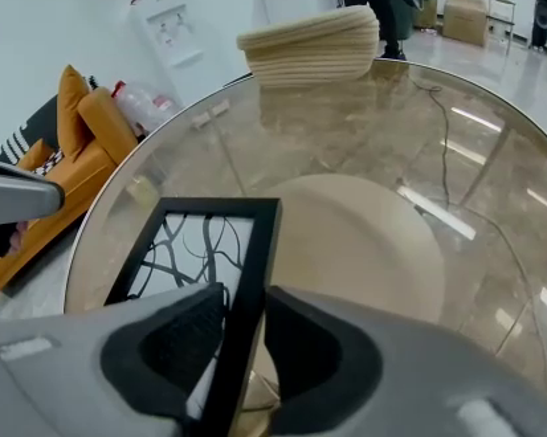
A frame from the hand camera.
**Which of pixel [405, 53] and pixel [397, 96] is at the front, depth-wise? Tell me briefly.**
Pixel [397, 96], it seems.

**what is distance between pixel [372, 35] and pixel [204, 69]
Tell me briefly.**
Roughly 45.1 in.

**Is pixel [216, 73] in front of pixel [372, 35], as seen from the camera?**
No.

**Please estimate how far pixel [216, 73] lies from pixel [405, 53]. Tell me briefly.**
Roughly 69.6 in.

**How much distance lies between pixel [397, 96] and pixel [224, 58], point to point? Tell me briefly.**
I get 57.5 in.

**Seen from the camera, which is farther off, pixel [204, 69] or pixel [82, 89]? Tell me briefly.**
Looks like pixel [204, 69].

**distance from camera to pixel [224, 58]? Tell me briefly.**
About 47.2 in from the camera.

